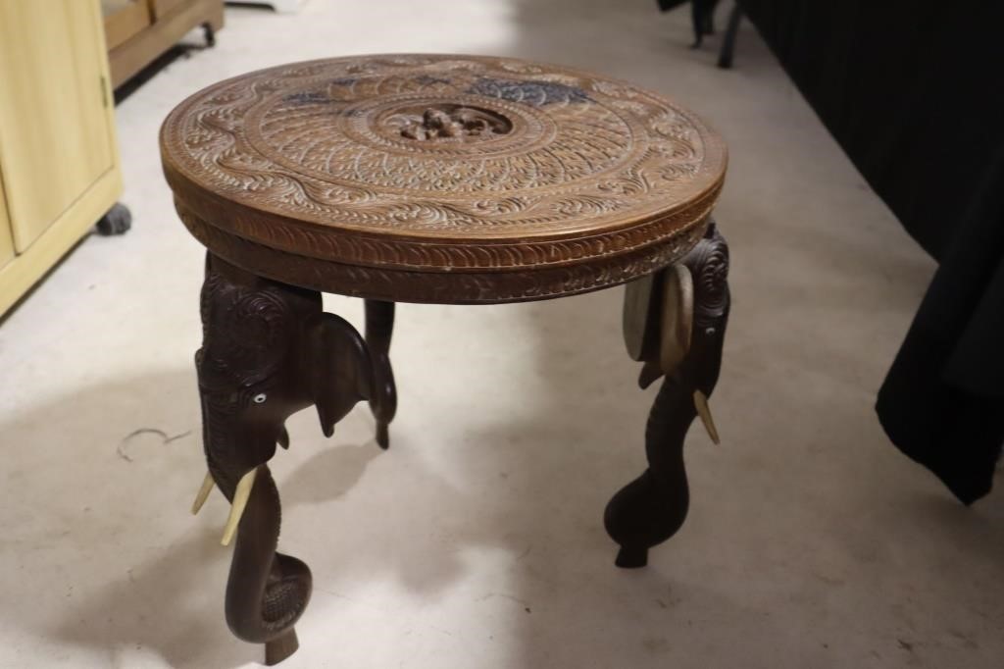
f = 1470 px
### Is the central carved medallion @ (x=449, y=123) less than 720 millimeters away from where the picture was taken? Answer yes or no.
No.

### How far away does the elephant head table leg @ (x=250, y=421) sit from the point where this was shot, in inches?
51.9

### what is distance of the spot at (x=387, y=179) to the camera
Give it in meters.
1.329

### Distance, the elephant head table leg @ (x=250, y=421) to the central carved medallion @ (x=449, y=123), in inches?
14.3

